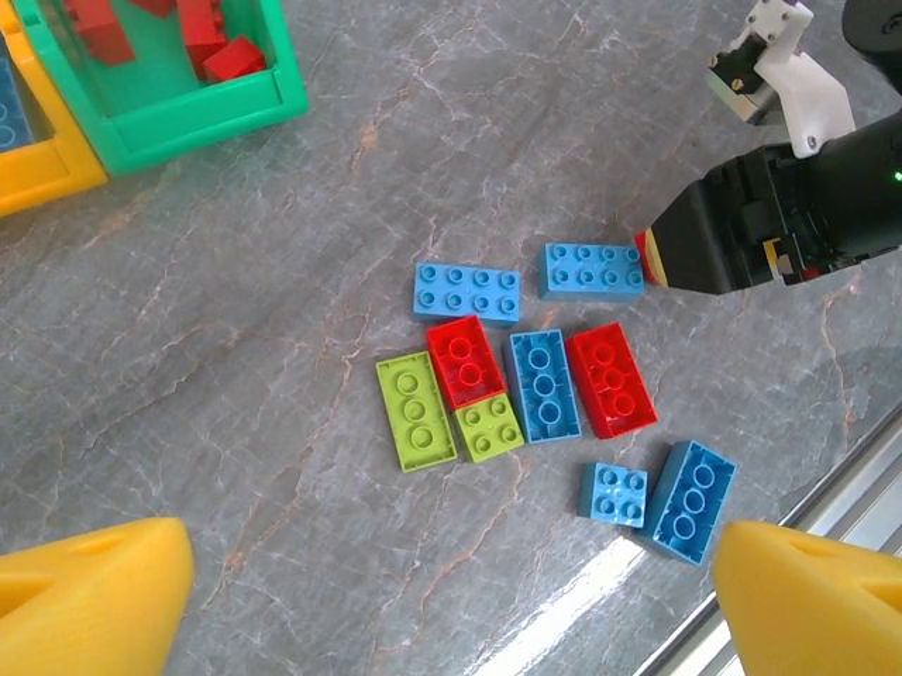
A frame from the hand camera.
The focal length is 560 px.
Query: Distance, please: fingertips to the blue brick at (696, 478). [mm] Just the number.
Result: 285
Query: Along the gripper's pointing direction, how far is the fingertip plane from the green brick at (417, 418)? [mm] Just the number.
Result: 195
Query: Is the green brick at (417, 418) left or right of the gripper, and by how much? [mm] Just the number. Count right as positive.
Result: -19
